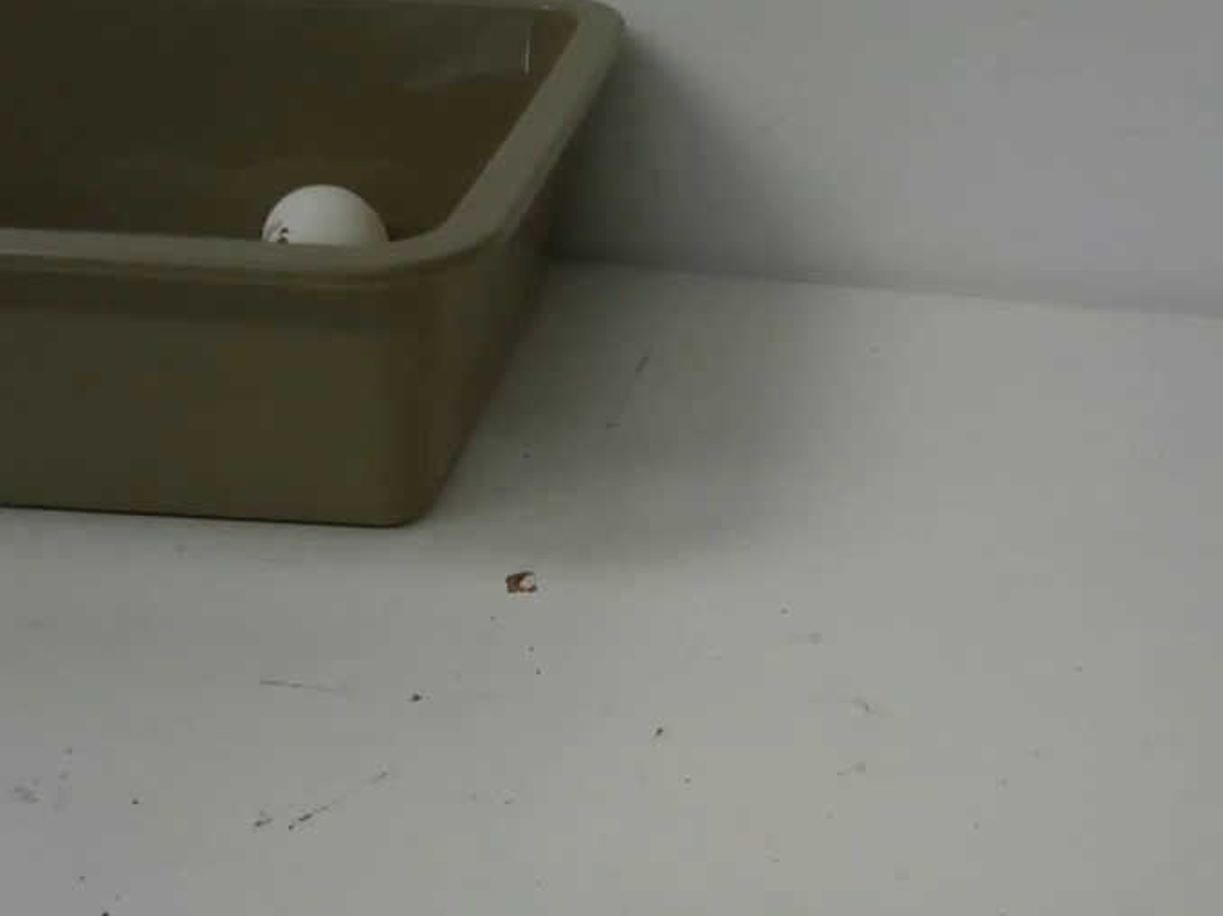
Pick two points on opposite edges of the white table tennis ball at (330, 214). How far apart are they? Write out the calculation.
Real size ≈ 3.4 cm
Edges: (269, 214), (376, 214)
Size in pixels = 376 - 269 = 107 px
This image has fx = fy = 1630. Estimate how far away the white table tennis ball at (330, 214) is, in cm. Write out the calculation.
Depth = focal length · real size / size in pixels = 1630 · 3.4 / 107 = 51.8 cm
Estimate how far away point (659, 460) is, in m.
0.482
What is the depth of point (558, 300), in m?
0.574
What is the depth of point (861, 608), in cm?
42.0
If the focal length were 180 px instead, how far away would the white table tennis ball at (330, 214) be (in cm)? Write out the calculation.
Depth = focal length · real size / size in pixels = 180 · 3.4 / 107 = 5.7 cm
